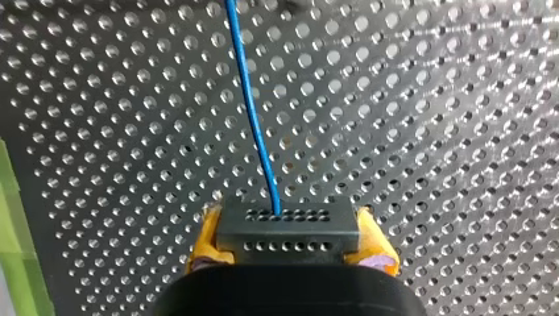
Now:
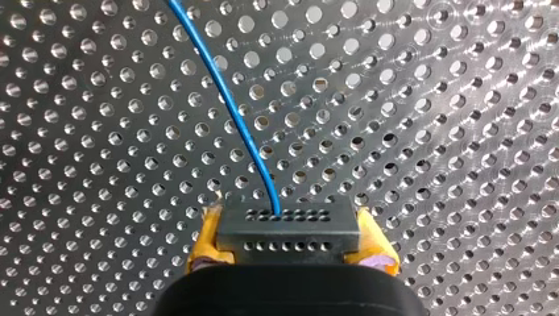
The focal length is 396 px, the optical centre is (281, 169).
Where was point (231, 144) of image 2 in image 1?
hidden
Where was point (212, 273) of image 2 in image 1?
on the gripper
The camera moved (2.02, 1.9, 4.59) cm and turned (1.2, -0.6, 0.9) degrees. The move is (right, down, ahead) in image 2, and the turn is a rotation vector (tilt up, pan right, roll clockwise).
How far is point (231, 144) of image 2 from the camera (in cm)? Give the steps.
Same point in image 1: hidden, so can't triangulate
Depth ≈ 26.4 cm
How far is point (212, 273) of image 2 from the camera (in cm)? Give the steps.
Same point in image 1: it moves with the camera, so can't triangulate
Depth ≈ 8.3 cm
